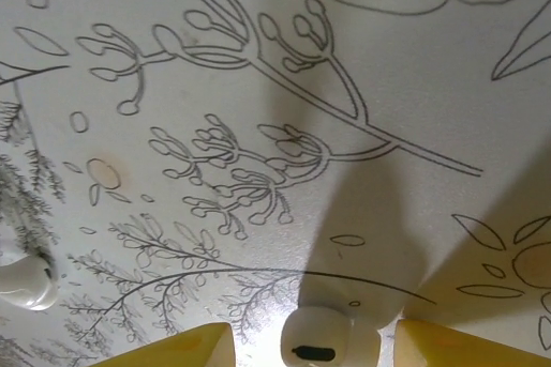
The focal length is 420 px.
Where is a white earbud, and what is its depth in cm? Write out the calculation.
Position in the image: (24, 283)
Endpoints: (10, 302), (20, 259)
Size in pixels = √((20 - 10)² + (302 - 259)²) = 44 px
True size ≈ 1.4 cm
Distance = focal length · true size / size in pixels = 420 · 1.4 / 44 = 13.4 cm
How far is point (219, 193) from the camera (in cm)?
8.7
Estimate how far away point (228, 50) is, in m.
0.07
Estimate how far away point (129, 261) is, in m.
0.12
